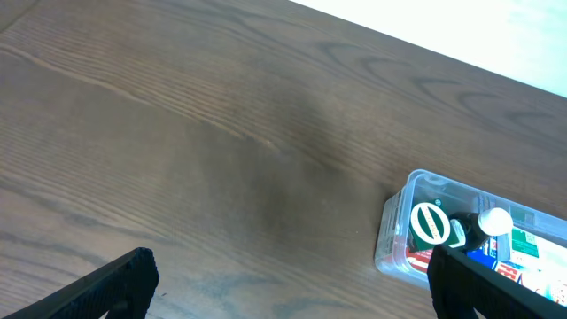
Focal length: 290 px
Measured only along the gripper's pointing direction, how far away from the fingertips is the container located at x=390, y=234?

roughly 22.3 centimeters

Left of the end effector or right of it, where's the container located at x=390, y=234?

right

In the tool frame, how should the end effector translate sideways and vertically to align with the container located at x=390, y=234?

right 13.7 centimeters, down 17.9 centimeters

